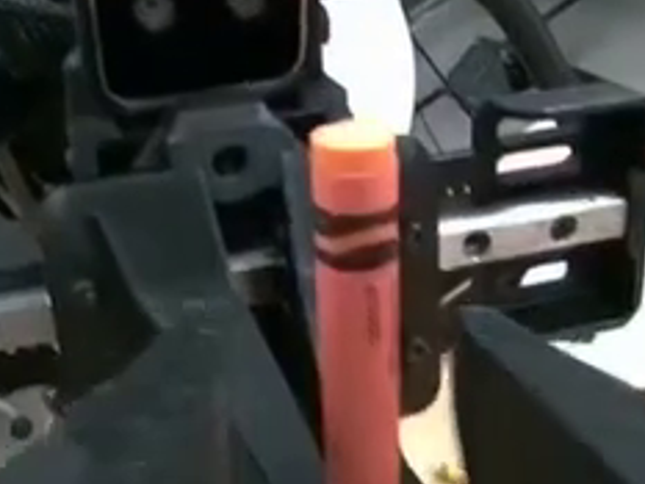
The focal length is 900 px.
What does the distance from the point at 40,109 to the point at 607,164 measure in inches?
6.54

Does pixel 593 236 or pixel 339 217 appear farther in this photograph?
pixel 593 236

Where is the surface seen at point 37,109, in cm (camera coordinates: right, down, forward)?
(-8.8, -4.1, 26.9)

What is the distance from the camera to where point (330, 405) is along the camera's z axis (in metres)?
0.111

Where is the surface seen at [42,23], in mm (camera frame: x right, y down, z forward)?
(-74, -58, 229)

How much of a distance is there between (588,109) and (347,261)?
10.6 cm

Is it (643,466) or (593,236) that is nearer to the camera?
(643,466)

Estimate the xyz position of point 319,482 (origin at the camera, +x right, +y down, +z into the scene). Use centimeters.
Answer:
(-0.1, 3.3, 12.6)

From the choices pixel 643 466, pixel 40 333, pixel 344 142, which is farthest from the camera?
pixel 40 333

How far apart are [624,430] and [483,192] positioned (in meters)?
0.128

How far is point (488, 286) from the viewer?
0.687 ft

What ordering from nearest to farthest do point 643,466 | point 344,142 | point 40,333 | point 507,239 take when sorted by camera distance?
point 643,466 < point 344,142 < point 40,333 < point 507,239

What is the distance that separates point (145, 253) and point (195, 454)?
85 mm

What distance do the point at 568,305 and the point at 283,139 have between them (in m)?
0.083

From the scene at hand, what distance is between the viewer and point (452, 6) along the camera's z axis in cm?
347.8

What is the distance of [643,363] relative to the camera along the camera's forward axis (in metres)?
0.486

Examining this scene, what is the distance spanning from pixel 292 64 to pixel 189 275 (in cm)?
6.3

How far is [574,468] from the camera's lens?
7.5 cm

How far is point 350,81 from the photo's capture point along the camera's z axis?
1.403 feet

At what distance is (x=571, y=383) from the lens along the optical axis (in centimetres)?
8.5

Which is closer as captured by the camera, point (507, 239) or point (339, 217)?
point (339, 217)

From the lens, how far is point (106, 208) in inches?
6.36

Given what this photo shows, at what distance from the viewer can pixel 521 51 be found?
0.485 meters
